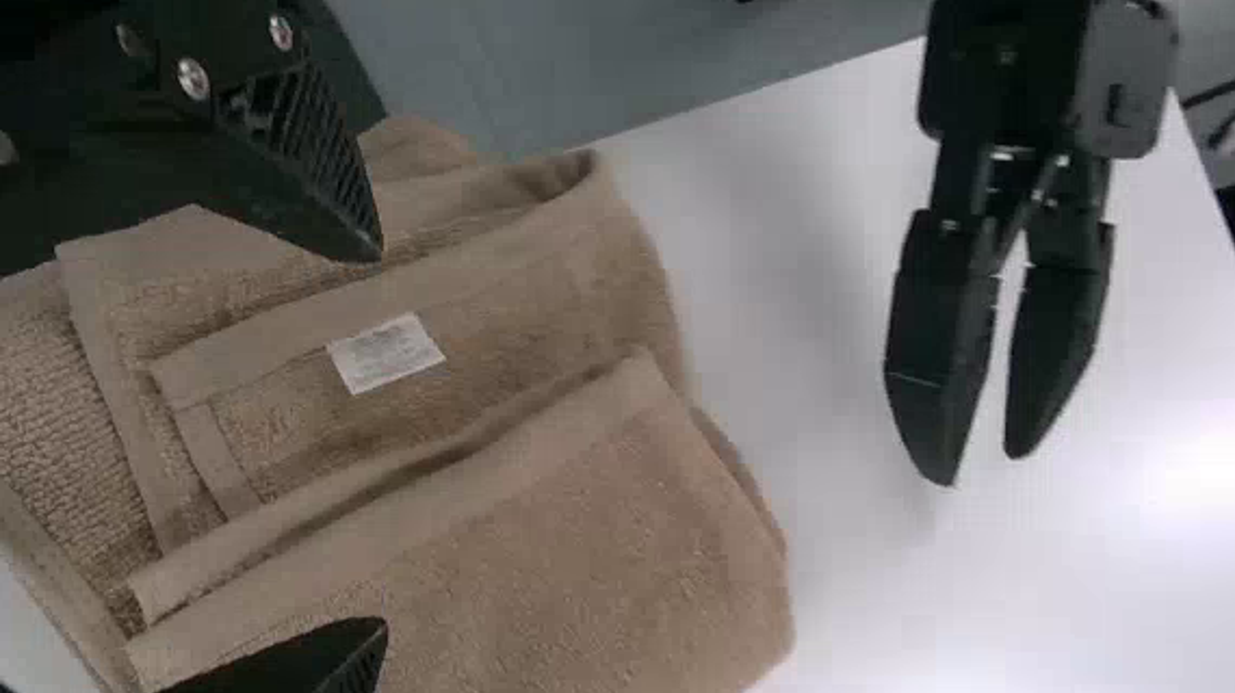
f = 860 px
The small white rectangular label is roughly 1.7 cm across.
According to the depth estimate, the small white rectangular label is 26.2 cm from the camera.
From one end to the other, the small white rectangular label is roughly 2.9 cm.
